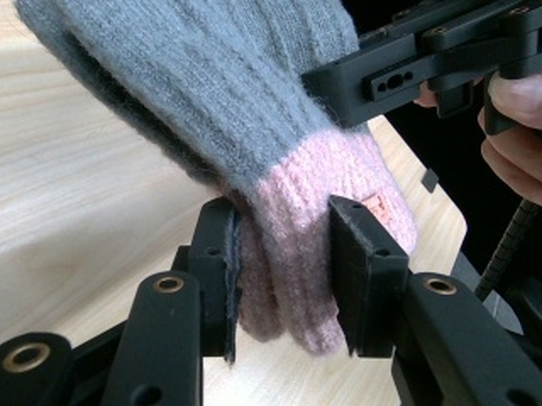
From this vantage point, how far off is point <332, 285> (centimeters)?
It's about 9.6cm away.
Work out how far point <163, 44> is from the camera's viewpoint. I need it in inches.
Depth: 3.2in.
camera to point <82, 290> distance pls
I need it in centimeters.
20.3cm.
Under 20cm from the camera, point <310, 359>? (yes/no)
No.
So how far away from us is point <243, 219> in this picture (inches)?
Approximately 3.8in.
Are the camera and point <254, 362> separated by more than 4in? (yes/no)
Yes.
